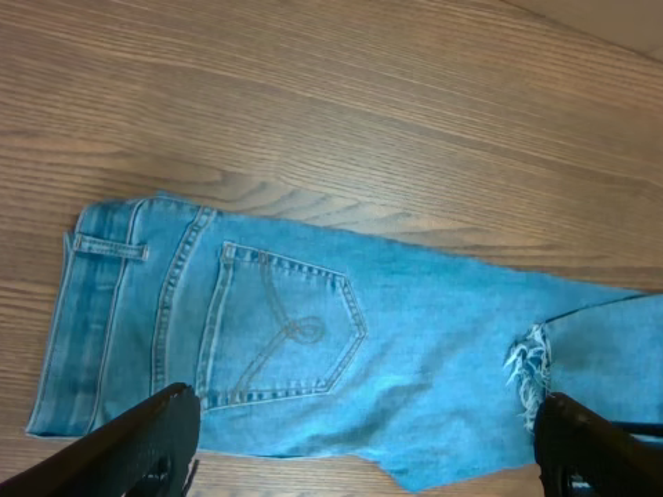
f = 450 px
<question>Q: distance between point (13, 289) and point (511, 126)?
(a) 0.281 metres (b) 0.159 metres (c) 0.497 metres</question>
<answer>(c) 0.497 metres</answer>
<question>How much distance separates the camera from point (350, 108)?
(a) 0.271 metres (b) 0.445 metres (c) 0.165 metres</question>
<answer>(b) 0.445 metres</answer>
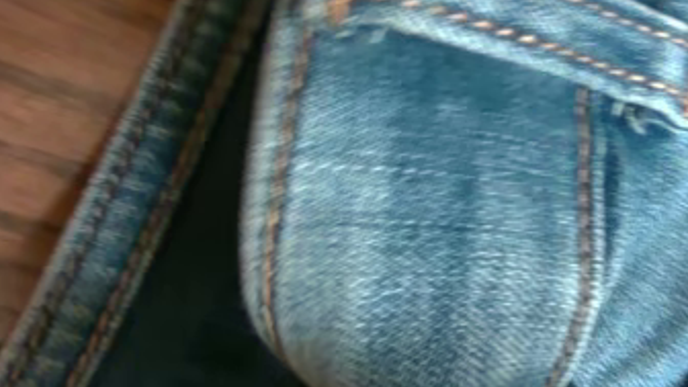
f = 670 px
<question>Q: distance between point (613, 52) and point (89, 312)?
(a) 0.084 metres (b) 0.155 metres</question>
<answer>(a) 0.084 metres</answer>
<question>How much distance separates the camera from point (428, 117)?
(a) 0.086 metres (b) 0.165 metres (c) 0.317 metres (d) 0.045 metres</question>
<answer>(a) 0.086 metres</answer>
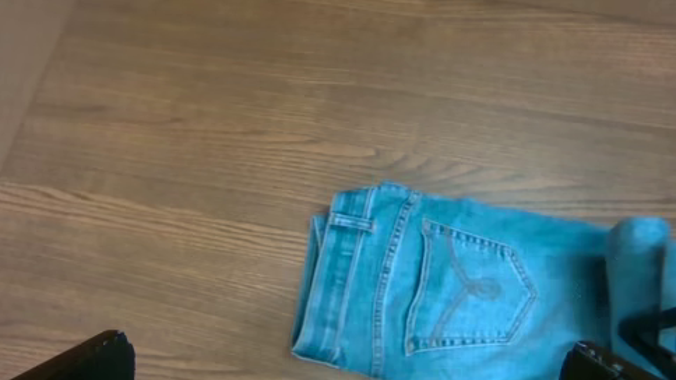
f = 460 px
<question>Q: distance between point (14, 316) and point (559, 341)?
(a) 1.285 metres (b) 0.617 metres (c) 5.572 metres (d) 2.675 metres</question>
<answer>(b) 0.617 metres</answer>
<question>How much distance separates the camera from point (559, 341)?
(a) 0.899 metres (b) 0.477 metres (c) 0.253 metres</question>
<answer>(b) 0.477 metres</answer>
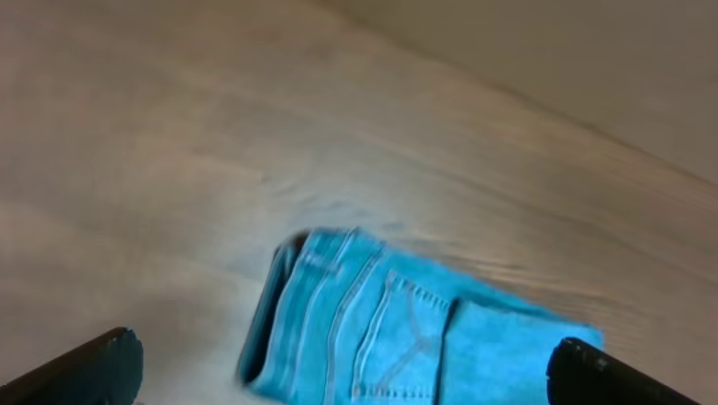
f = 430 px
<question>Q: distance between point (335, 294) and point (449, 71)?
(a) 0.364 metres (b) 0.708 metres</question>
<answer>(a) 0.364 metres</answer>
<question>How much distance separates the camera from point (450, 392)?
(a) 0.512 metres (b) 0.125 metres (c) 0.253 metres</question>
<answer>(a) 0.512 metres</answer>
